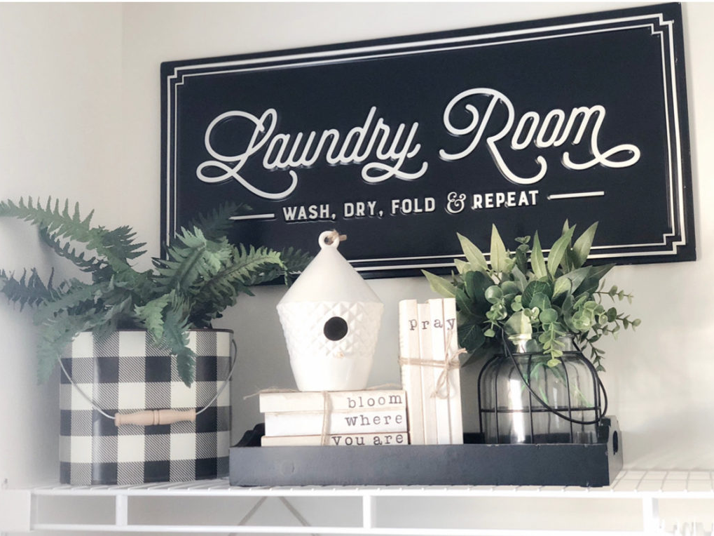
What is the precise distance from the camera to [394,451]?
1162 mm

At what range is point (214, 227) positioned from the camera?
1.47m

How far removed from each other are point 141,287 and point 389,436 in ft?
1.47

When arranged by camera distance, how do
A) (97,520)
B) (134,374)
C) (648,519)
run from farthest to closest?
(97,520) > (134,374) > (648,519)

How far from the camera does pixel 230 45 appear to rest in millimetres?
1656

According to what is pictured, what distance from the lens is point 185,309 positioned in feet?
4.34

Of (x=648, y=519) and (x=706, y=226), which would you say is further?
(x=706, y=226)

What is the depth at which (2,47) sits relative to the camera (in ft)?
4.43

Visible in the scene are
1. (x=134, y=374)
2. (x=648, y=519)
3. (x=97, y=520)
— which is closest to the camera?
(x=648, y=519)

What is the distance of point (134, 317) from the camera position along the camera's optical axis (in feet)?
4.32

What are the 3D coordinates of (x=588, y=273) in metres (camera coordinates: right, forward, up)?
(0.33, 1.23, -0.01)

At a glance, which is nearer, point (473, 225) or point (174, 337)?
point (174, 337)

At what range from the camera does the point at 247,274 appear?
1.37 m

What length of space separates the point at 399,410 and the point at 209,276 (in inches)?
15.0

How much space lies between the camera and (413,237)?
1.51 metres

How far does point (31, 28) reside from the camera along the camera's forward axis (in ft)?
4.68

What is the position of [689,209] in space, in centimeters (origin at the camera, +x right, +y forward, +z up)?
(54, 138, 10)

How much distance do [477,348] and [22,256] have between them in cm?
74

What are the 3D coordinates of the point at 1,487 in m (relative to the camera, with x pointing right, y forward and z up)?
(-0.53, 1.27, -0.33)

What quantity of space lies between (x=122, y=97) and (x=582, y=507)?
3.77 feet

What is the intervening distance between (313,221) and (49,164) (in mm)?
466

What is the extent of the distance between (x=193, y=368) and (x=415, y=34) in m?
0.73

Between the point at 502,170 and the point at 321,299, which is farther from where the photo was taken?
the point at 502,170
